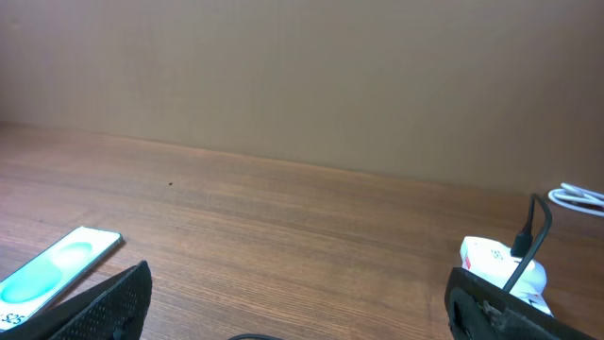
(1) Need the left-right offset of the phone at x=36, y=283 wrt the fingertips. Use millimeters. Answer in a sentence.
Solution: I need to move sideways to line up with the phone at x=36, y=283, and the move is 278 millimetres left.
(2) Would the gripper still be short of the phone at x=36, y=283 after advancing 390 millimetres in the direction it points? (Y/N)
Solution: N.
(3) Determine the vertical component, in the gripper camera image, of the phone at x=36, y=283's offset from the gripper's pointing line. Use millimeters. Answer in a sentence.
Solution: Viewed through the wrist-mounted camera, the phone at x=36, y=283 is displaced vertically from the gripper's boresight by 172 millimetres down.
